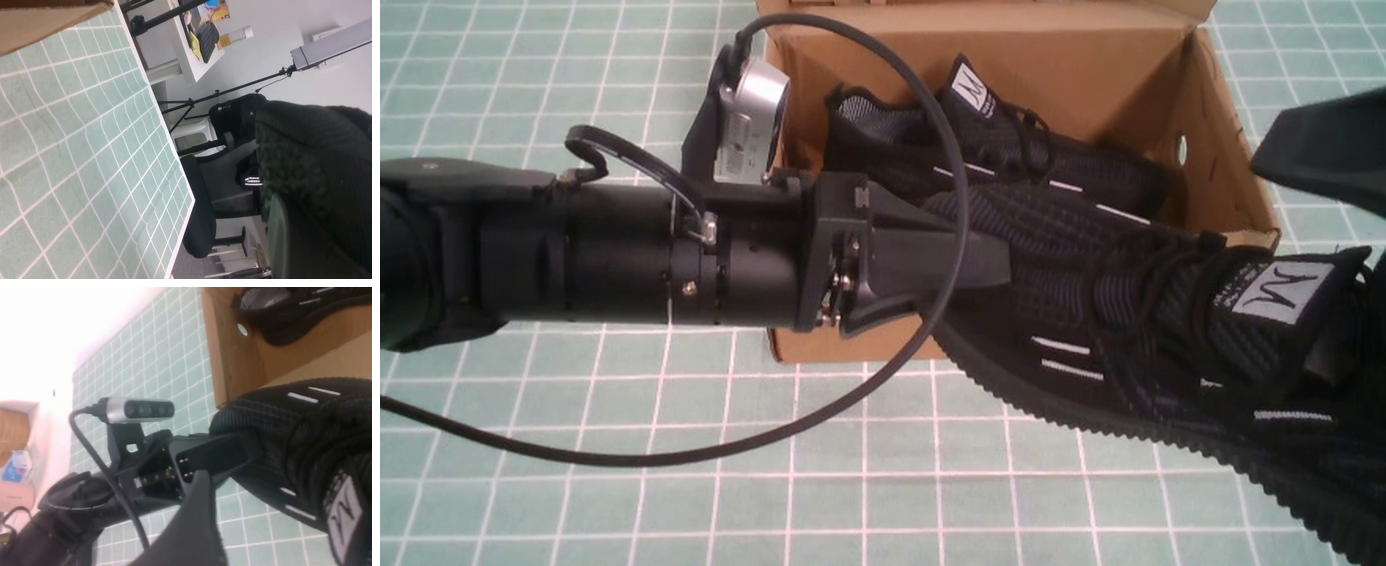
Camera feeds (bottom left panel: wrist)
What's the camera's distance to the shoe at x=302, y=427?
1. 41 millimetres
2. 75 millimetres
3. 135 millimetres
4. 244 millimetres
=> 4.
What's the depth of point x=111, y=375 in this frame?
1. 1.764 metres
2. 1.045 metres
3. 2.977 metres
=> 2.
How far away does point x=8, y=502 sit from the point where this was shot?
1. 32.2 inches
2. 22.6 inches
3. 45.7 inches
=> 3.
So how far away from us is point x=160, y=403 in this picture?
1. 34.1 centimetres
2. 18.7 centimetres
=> 1.
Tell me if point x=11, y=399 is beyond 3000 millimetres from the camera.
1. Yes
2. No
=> 2.
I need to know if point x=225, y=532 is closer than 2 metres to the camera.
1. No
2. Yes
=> 2.
